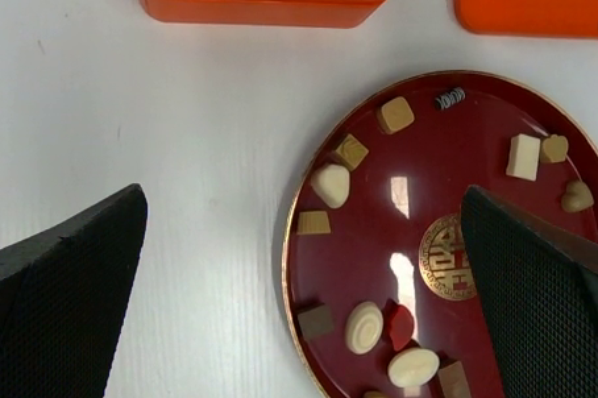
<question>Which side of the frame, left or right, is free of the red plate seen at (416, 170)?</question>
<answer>left</answer>
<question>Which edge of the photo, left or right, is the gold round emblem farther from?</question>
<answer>left</answer>
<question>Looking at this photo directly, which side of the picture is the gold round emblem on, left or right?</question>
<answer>right</answer>
